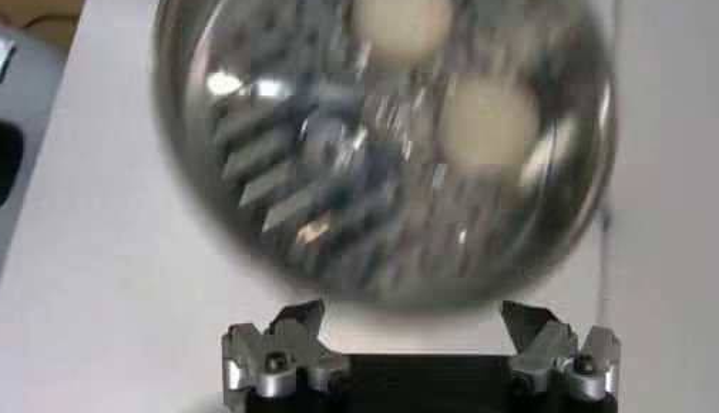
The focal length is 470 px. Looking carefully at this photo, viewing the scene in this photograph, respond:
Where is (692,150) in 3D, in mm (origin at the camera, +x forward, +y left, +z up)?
(487, -369, 62)

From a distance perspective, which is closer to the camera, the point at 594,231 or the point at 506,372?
the point at 506,372

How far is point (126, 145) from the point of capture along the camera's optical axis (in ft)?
1.460

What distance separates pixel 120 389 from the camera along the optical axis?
41.7cm

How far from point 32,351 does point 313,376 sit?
0.375 m

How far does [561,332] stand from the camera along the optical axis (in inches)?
6.62

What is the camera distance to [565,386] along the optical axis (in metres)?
0.146

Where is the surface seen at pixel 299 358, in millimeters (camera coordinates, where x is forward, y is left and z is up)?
(157, 20, -50)

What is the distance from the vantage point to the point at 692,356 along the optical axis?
0.438 meters

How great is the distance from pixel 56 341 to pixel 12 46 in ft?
2.578

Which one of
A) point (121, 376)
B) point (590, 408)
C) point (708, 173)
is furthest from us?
point (708, 173)

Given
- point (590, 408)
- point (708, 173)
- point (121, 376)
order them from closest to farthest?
point (590, 408) < point (121, 376) < point (708, 173)

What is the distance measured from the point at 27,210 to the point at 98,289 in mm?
93

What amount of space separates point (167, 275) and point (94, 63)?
0.691 ft

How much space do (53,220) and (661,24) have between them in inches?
26.16

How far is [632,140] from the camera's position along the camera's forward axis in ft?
1.703

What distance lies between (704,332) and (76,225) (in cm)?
60.7

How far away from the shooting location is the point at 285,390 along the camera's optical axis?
0.480 ft

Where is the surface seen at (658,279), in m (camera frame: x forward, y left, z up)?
(0.474, -0.319, -0.078)

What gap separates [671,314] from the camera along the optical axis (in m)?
0.454

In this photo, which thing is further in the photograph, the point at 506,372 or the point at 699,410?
the point at 699,410

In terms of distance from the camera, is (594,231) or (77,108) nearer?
(77,108)

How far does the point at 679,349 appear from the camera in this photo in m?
0.438
